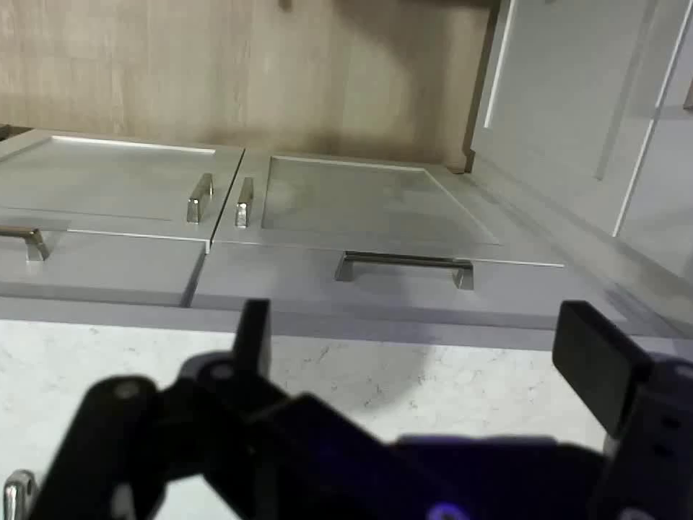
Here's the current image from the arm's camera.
I need to know if pixel [55, 300] is closer than 60 cm to the camera. Reply YES or NO.
Answer:
YES
Does pixel [416, 350] lie beyond 70 cm of the camera? Reply YES or NO.
Answer:
NO
How far back from the lens is pixel [602, 271]? (in cm)
Answer:
68.2
depth of pixel [270, 60]
(in cm)
Answer:
114.0
